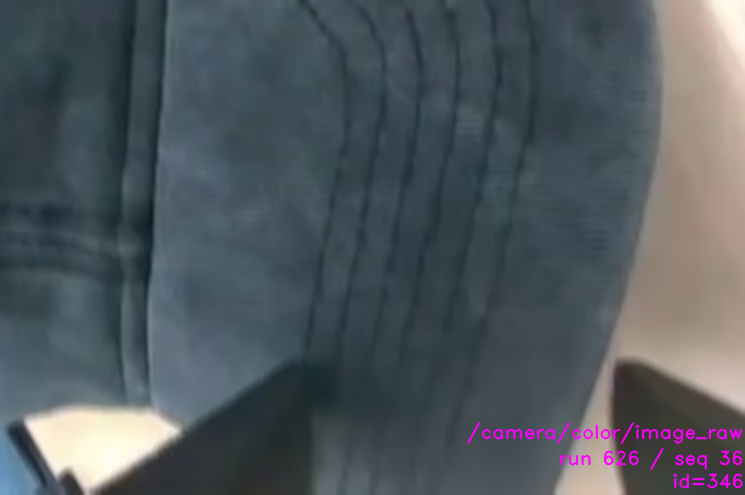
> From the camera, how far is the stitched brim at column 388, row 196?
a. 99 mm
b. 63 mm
a.
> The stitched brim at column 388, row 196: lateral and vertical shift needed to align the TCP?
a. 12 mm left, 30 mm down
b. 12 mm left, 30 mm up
b.
